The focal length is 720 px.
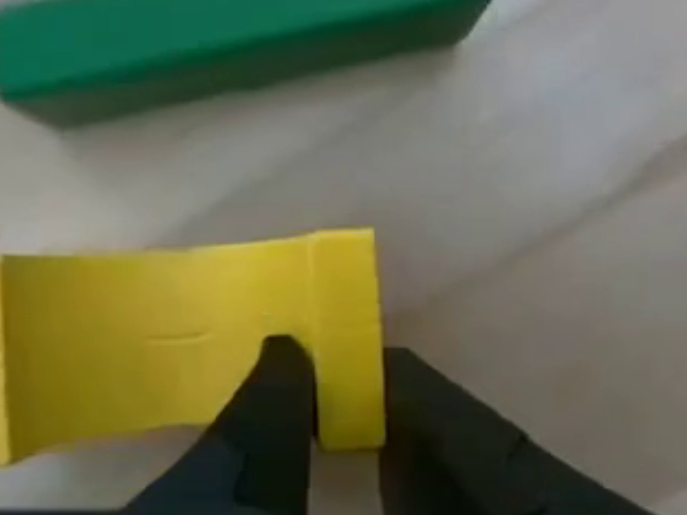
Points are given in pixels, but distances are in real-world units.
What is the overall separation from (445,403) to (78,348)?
0.178 feet

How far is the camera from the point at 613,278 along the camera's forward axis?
0.125 m

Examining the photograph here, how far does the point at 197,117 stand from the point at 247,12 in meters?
0.027

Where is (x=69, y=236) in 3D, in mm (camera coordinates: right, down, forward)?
(-48, -4, 120)

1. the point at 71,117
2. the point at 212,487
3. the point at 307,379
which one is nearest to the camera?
the point at 212,487

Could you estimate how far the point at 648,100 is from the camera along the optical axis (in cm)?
12.6

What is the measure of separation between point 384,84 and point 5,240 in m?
0.071

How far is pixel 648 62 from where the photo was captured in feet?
0.413

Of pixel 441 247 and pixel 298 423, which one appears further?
pixel 441 247

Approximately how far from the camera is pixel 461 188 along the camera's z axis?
0.406 feet

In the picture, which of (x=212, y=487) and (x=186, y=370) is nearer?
(x=212, y=487)

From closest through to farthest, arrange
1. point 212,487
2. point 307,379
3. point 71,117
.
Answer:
point 212,487
point 307,379
point 71,117

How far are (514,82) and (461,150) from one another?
0.015 meters

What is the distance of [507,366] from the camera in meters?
0.124

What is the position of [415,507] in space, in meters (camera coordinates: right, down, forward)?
(0.008, 0.029, 0.083)

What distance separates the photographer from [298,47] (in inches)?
4.15

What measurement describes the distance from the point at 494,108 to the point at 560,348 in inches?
1.65

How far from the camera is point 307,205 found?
122 millimetres

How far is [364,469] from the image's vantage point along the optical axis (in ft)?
0.401

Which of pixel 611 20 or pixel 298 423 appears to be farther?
pixel 611 20

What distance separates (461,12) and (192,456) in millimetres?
74

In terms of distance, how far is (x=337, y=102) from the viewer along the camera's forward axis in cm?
12.3

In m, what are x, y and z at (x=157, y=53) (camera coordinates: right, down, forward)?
(-0.026, -0.029, 0.098)
